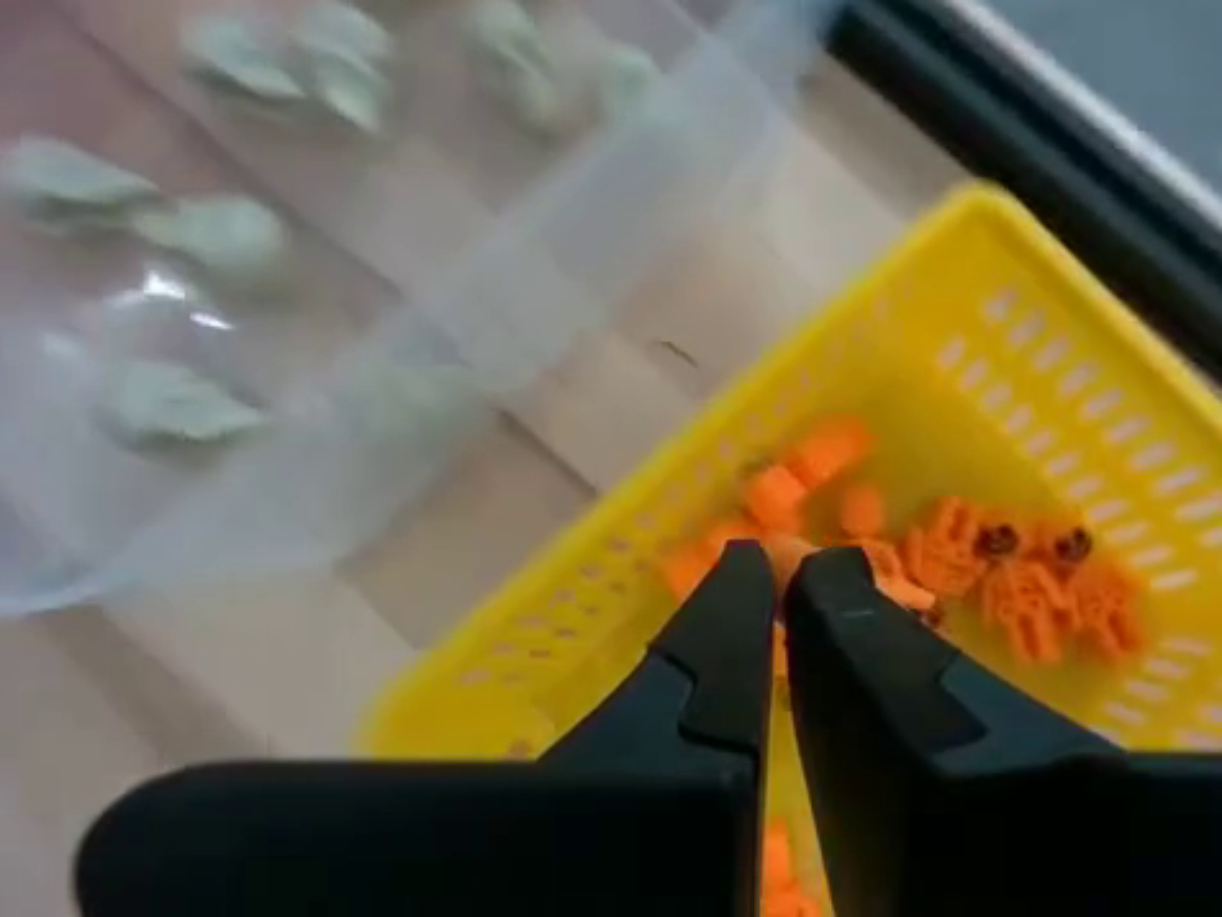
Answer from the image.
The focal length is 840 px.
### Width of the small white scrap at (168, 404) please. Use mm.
17 mm

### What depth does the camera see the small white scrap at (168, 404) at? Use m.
0.184 m

